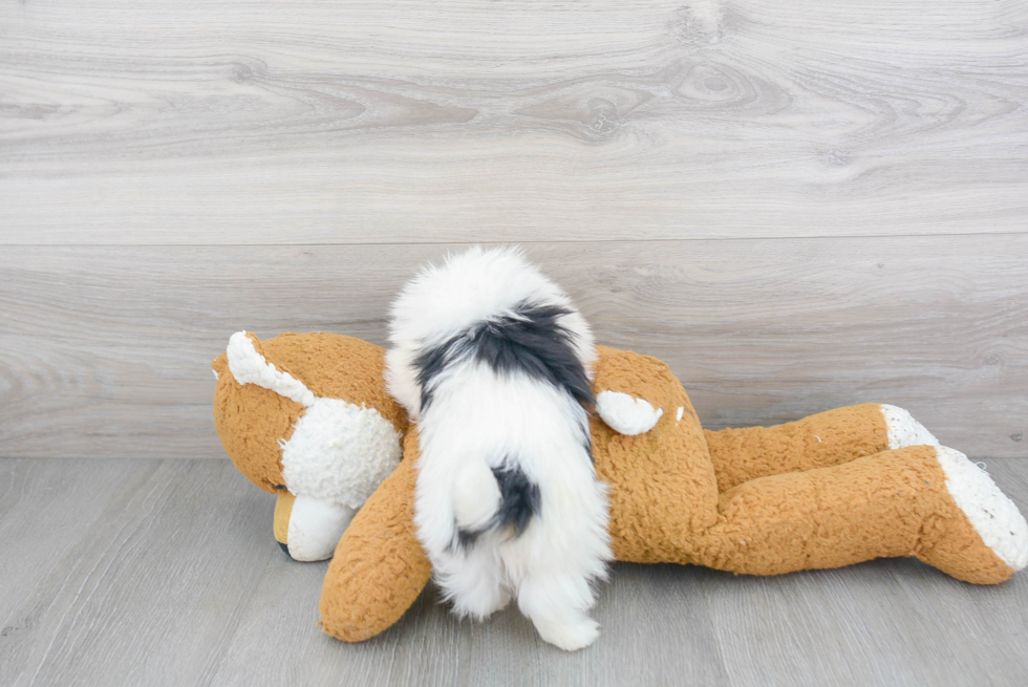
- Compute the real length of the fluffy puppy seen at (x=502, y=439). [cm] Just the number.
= 29.0
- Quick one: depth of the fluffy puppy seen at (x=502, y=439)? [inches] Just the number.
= 26.1
